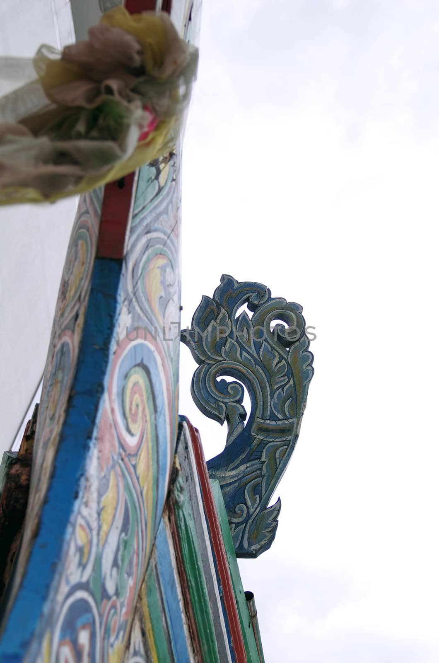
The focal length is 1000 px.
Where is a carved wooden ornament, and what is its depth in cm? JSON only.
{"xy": [267, 388], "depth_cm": 262.0}
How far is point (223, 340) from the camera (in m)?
2.695
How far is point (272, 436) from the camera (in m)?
2.555
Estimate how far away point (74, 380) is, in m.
1.366
